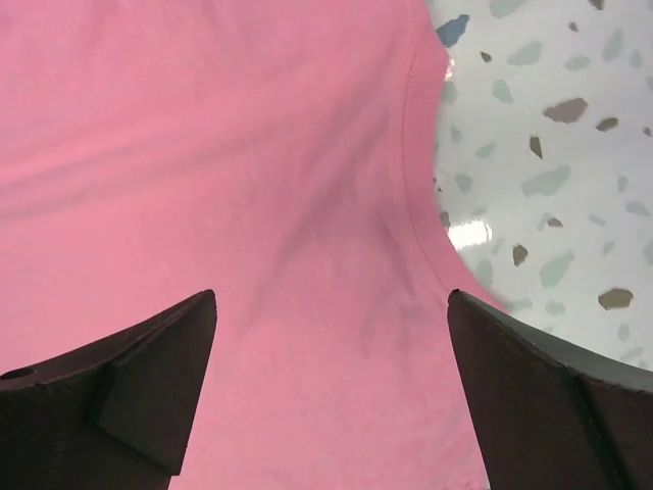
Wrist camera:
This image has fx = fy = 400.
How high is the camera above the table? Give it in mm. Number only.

225

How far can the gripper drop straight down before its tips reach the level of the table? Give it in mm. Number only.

90

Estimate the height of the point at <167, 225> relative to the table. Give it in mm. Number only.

0

